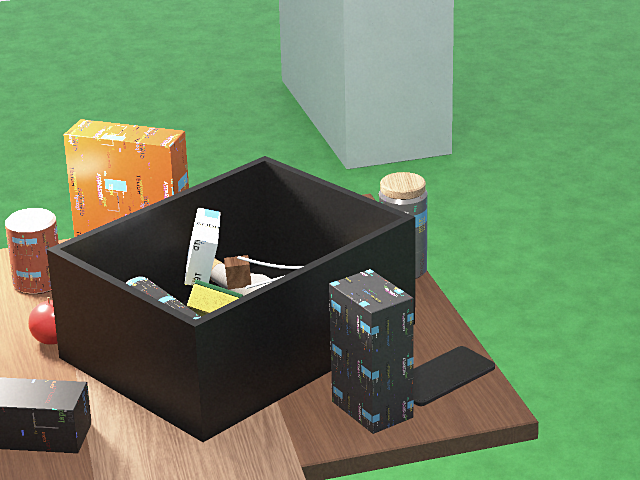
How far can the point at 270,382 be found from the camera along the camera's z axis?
2.133m

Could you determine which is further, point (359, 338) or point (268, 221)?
point (268, 221)

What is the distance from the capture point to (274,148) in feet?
16.905

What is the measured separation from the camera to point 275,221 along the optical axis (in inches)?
96.48

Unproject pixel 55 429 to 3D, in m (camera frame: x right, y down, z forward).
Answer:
(-0.330, 0.236, 2.046)

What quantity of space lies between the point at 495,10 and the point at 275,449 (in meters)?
4.382

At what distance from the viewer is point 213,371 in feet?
6.712

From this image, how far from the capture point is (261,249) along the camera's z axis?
247.5 cm

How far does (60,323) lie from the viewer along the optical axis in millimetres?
2229

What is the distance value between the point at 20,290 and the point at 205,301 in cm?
41.8

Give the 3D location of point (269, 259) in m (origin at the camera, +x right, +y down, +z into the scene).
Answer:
(-0.077, 0.030, 2.494)

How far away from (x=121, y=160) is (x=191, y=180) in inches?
99.88

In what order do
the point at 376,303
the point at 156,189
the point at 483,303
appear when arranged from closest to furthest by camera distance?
the point at 376,303 < the point at 156,189 < the point at 483,303

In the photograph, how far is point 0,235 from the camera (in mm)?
4668

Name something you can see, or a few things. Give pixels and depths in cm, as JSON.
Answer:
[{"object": "phone", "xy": [448, 374], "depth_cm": 218.8}]

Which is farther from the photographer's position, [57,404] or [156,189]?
[156,189]

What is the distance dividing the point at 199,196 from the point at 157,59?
3.589 m

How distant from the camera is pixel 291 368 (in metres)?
2.154
